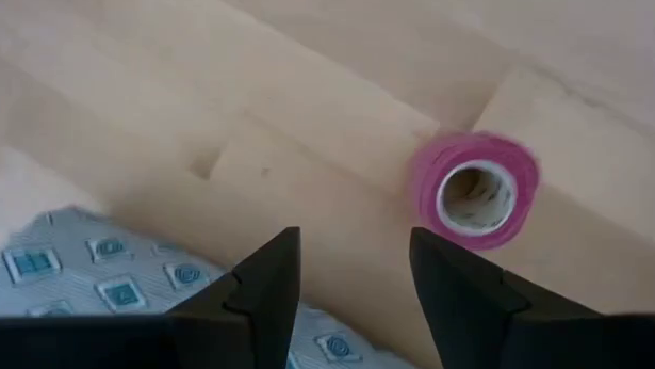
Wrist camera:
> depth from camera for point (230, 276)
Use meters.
Approx. 0.071 m
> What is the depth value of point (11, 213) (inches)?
Approx. 8.4 in
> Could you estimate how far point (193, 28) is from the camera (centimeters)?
Approx. 18.8 cm
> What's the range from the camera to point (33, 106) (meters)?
Approx. 0.206 m
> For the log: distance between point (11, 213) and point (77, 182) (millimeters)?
Approx. 52 mm
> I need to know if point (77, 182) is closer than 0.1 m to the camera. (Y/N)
N
